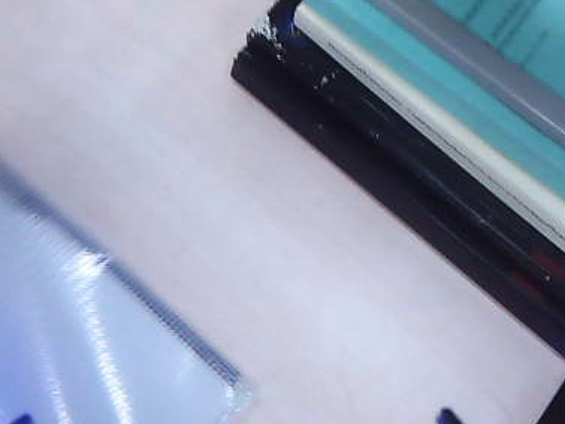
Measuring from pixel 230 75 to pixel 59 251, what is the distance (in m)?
0.16

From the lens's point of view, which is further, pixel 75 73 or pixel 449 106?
pixel 75 73

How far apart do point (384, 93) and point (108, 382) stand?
0.23 m

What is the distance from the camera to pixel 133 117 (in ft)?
1.46

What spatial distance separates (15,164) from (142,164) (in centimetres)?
7.7

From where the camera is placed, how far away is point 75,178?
17.02 inches

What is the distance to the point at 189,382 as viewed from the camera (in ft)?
1.34

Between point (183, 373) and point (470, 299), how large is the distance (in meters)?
0.18

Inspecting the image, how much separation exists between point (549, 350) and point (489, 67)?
18.7cm

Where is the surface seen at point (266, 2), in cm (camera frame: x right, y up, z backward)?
(-1.1, 14.9, -47.3)

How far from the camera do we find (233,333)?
41.8cm

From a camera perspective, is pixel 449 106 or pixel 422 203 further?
pixel 422 203

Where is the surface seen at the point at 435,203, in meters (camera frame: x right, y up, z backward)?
(0.095, 0.005, -0.417)

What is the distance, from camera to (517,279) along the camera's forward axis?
0.41m

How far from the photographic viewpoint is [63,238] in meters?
0.42

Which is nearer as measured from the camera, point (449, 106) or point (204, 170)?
point (449, 106)

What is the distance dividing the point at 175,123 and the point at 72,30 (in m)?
0.10

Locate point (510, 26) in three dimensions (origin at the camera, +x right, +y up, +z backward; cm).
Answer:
(12.9, 10.5, -37.5)

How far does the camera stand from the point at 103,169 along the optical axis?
435 millimetres

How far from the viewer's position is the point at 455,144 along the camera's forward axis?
394 millimetres

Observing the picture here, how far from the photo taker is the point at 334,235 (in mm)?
437
